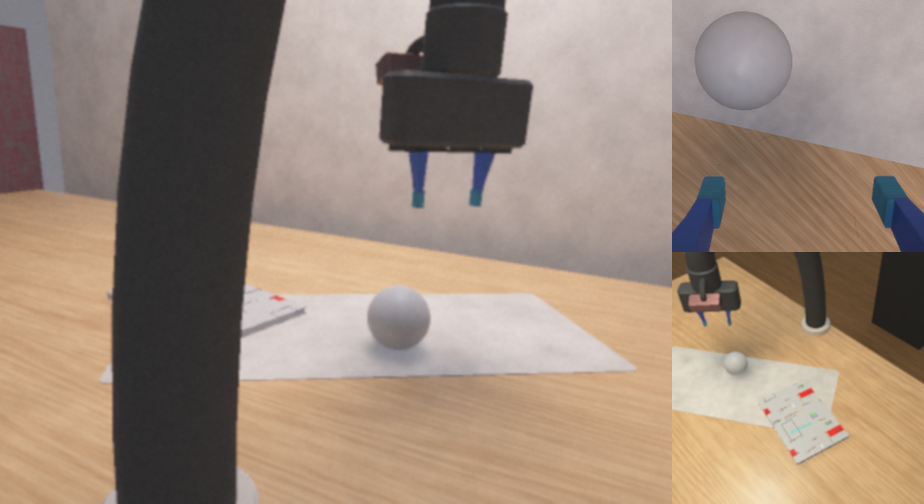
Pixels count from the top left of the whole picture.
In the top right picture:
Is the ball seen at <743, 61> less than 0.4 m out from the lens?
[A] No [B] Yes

[B] Yes

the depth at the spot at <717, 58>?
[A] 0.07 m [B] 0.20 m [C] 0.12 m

[B] 0.20 m

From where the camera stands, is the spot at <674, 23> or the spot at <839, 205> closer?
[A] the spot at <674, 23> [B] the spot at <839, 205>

[A] the spot at <674, 23>

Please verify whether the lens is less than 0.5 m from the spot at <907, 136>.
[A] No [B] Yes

[B] Yes

